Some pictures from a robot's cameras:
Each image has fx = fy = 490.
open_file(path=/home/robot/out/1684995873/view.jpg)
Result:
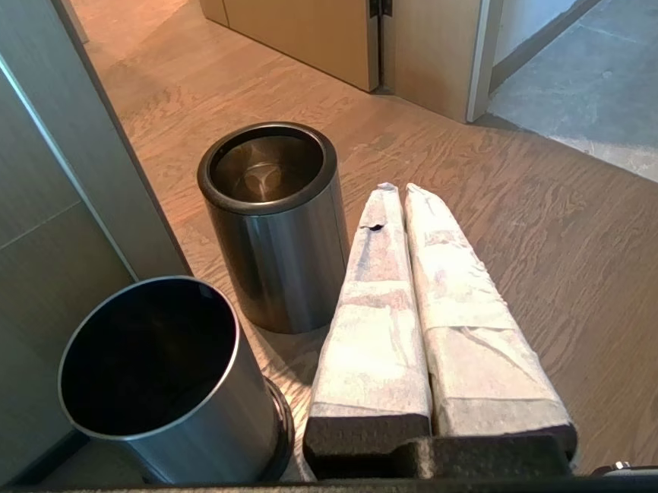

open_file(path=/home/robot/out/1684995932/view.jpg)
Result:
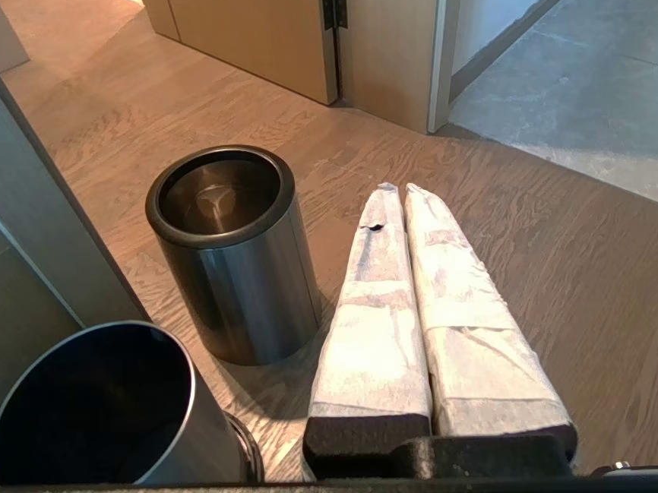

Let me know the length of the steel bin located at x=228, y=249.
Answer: Estimated 14.6in.
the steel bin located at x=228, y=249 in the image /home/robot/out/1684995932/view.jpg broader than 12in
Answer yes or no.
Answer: no
